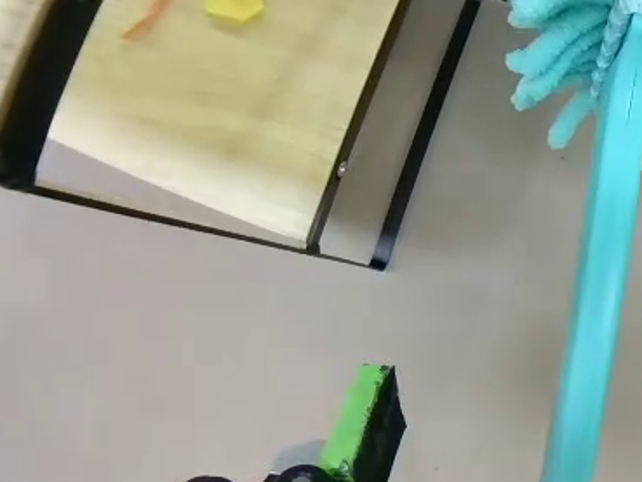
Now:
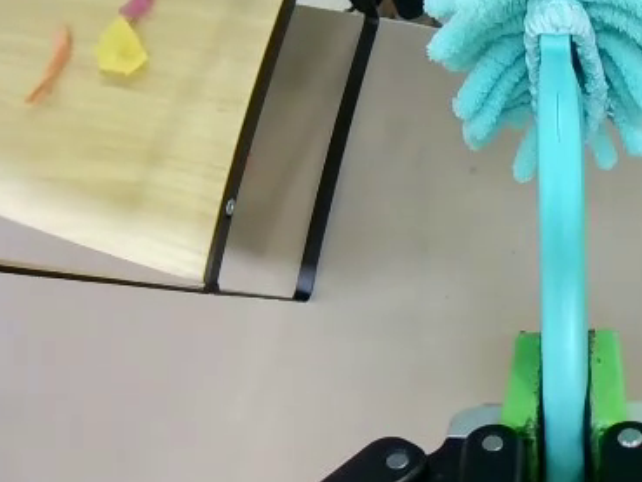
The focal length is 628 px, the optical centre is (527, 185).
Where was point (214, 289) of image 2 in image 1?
[314, 251]
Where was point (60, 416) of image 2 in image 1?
[104, 360]
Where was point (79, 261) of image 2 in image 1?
[144, 206]
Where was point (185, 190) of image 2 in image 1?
[295, 146]
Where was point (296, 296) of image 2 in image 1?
[372, 264]
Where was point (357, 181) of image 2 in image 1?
[446, 156]
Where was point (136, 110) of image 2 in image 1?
[247, 59]
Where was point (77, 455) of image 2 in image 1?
[118, 401]
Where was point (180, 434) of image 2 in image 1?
[232, 390]
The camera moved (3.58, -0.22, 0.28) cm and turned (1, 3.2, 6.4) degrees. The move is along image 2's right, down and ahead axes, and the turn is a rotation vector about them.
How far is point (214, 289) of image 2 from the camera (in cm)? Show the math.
Same point in image 1: (314, 251)
Lens distortion: too large to triangulate
Estimated depth ≈ 25.1 cm
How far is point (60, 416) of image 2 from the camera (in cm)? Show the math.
Same point in image 1: (104, 360)
Lens distortion: too large to triangulate
Estimated depth ≈ 36.5 cm
